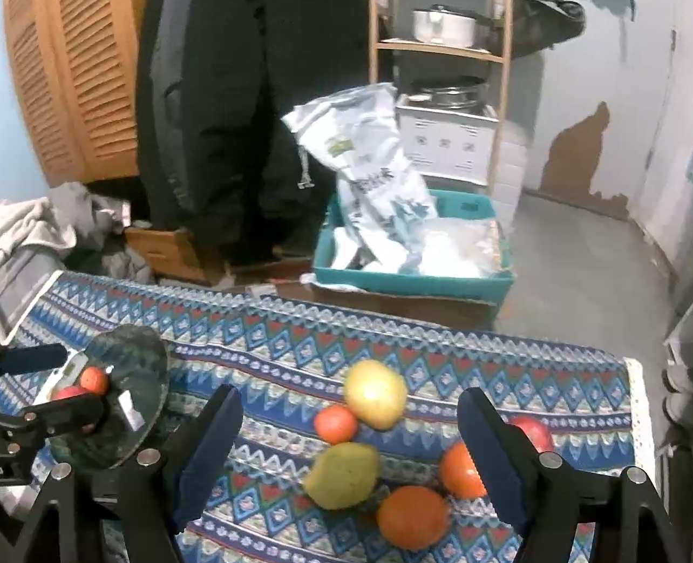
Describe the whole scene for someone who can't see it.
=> Black robotic grippers reach over a surface covered with a patterned blue cloth, where round fruits in yellow, green, orange and red are laid out. Behind it is a cluttered room with a teal bin, dark hanging clothes and a wooden shelf. The wall at the back on the right has a large brown patch near the floor.
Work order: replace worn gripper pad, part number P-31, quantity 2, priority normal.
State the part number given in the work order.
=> P-31
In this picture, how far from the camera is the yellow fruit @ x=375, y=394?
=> 319mm
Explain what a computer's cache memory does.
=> It keeps frequently used data close to the processor so that it can be reached faster than from main memory.
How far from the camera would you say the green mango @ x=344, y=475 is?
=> 261mm
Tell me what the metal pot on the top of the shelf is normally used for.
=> It is normally used for cooking food on a stove.
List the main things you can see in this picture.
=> There are several fruits on a patterned blue cloth, a dark glassy plate or bowl, black gripper parts, a teal bin with plastic bags, dark hanging clothes and a shelf with pots.
